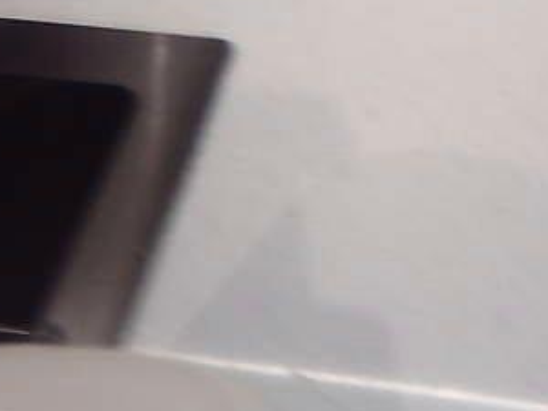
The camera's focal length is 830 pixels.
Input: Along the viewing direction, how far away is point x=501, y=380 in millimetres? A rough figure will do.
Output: about 214 millimetres
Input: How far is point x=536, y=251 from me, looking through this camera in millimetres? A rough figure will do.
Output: about 232 millimetres
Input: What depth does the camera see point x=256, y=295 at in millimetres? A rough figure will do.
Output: about 241 millimetres
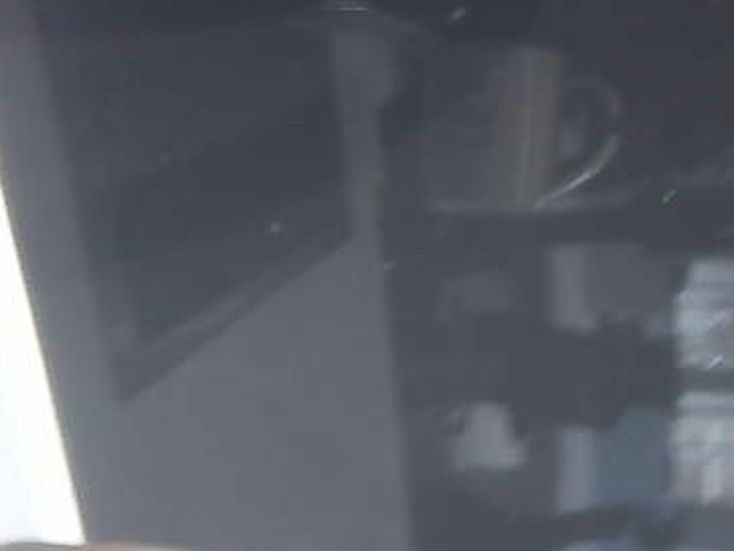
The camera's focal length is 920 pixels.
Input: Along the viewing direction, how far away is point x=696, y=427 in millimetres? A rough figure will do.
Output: about 331 millimetres
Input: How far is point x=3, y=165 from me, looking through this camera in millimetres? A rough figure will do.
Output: about 379 millimetres
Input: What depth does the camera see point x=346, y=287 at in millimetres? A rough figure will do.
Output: about 353 millimetres
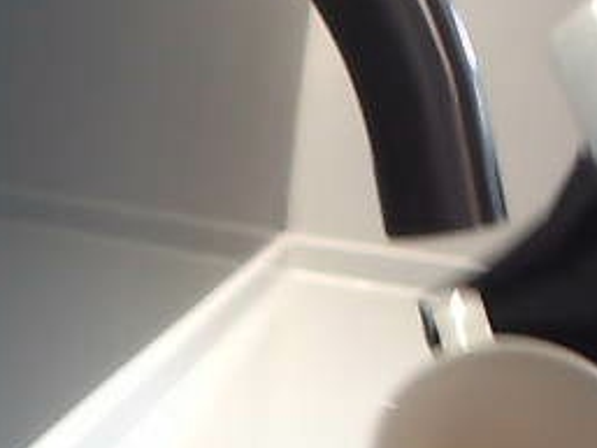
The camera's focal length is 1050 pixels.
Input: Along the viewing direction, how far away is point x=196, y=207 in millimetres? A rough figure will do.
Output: about 1017 millimetres
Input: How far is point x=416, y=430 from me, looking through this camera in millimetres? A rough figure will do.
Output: about 357 millimetres
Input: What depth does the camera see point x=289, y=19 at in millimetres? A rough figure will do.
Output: about 1307 millimetres
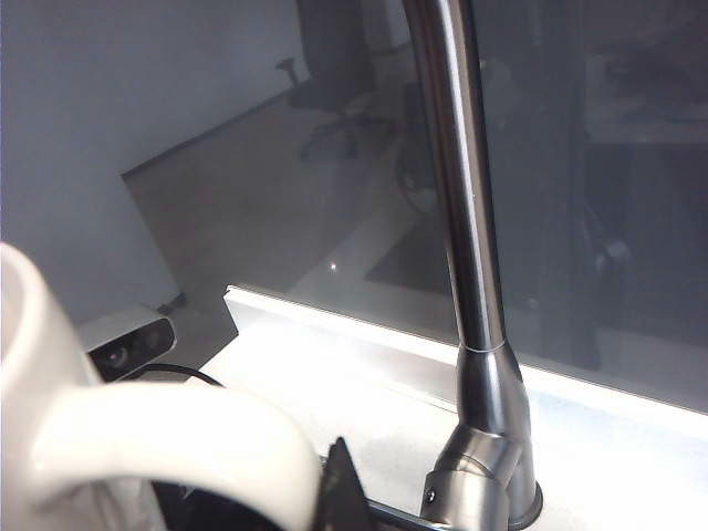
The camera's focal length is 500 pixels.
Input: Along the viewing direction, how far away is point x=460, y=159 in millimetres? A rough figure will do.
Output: about 202 millimetres
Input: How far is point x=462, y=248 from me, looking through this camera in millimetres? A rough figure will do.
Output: about 228 millimetres
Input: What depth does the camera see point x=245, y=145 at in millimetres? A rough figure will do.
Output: about 412 millimetres
